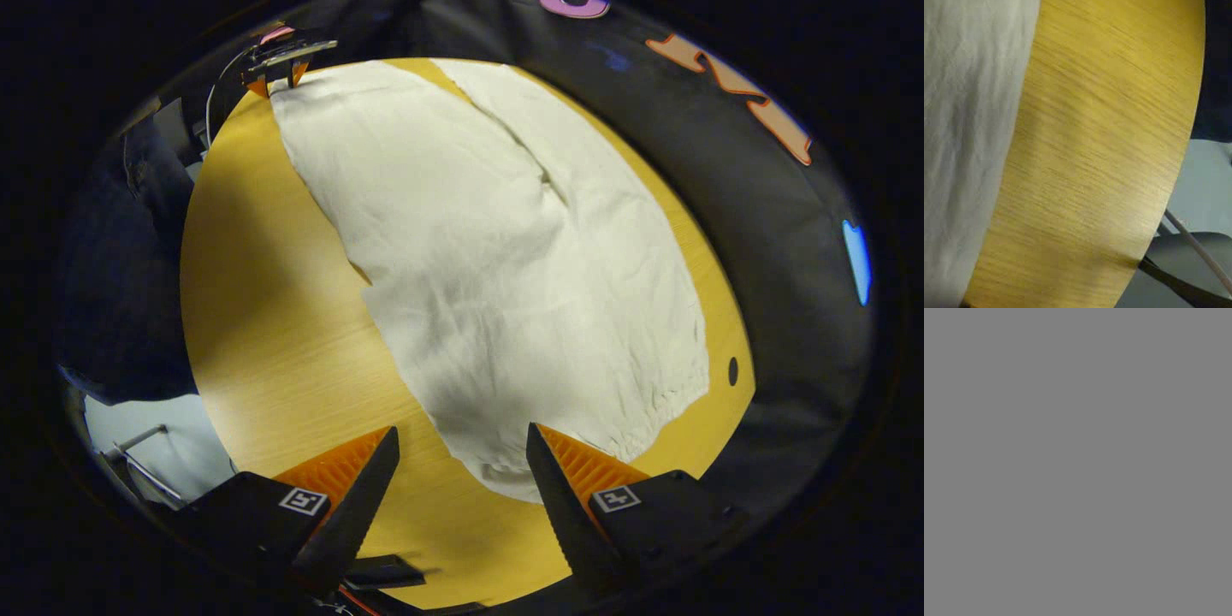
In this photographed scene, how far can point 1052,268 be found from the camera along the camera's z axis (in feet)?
0.485

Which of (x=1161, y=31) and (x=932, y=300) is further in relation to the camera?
(x=1161, y=31)

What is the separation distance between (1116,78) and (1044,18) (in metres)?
0.044

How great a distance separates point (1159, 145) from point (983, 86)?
3.66 inches

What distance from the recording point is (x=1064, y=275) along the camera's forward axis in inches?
5.96

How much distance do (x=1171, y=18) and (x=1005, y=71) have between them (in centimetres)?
10.8

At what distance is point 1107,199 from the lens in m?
0.157

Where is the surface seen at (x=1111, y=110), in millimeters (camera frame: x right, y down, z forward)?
(16, -21, 153)

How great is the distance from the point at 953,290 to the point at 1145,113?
12.5 cm

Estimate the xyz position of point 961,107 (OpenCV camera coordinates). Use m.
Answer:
(-0.041, -0.019, 0.116)

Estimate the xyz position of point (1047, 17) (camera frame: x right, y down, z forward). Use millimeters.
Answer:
(-7, -63, 133)

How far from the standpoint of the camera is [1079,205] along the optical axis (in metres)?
0.150

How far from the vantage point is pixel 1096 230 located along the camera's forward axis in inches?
6.13

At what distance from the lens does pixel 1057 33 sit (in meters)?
0.136

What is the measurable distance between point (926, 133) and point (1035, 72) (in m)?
0.051

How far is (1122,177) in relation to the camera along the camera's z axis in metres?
0.159

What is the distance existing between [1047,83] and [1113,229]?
0.080 metres

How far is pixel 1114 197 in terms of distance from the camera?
15.8cm

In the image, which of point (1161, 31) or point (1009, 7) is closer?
point (1009, 7)

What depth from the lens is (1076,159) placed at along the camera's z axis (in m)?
0.147
